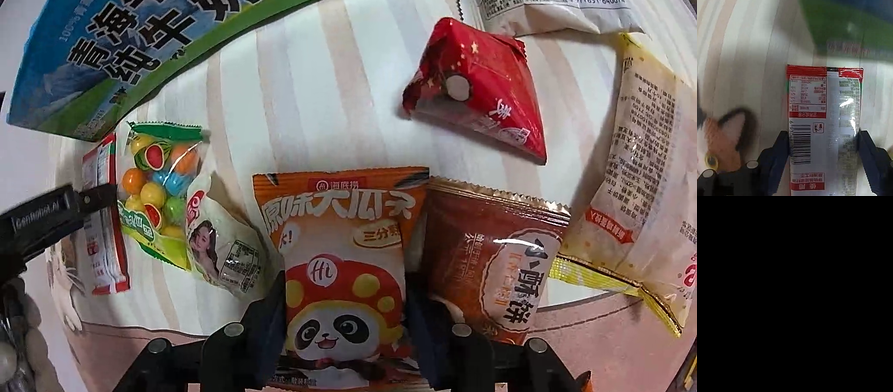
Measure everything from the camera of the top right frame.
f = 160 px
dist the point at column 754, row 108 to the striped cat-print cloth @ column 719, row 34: 3.3 inches.
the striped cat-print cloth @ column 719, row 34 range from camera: 5.3 inches.
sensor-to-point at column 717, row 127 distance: 4.8 inches.
